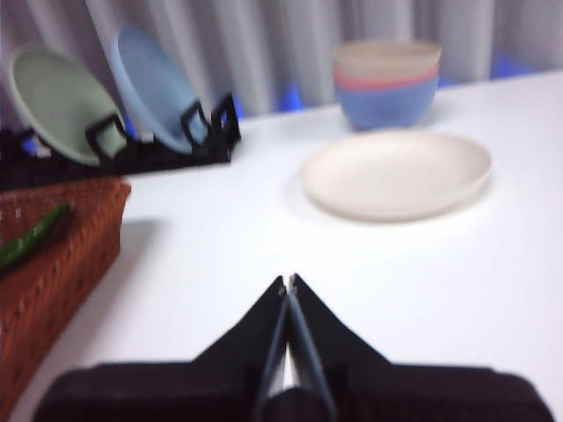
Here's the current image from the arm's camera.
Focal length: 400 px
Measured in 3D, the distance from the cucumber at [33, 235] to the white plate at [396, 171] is 39 centimetres.
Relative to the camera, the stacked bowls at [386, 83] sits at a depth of 52 centimetres.
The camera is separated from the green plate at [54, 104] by 59 centimetres.
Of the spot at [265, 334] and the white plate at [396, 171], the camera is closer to the spot at [265, 334].
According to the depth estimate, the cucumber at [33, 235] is 39 centimetres from the camera.
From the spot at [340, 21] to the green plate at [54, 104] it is 50 centimetres.
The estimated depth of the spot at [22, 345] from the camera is 25 centimetres.
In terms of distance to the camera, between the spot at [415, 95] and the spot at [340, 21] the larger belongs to the spot at [340, 21].
